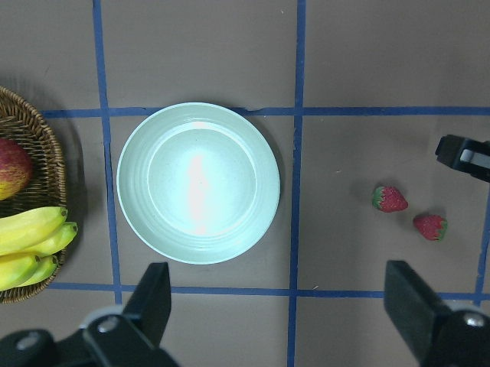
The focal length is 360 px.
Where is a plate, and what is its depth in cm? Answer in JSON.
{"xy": [197, 177], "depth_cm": 44.2}
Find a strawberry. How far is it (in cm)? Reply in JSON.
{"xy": [388, 199], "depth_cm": 41.4}
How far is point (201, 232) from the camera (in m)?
0.455
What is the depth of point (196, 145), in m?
0.435
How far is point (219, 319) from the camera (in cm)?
48.5
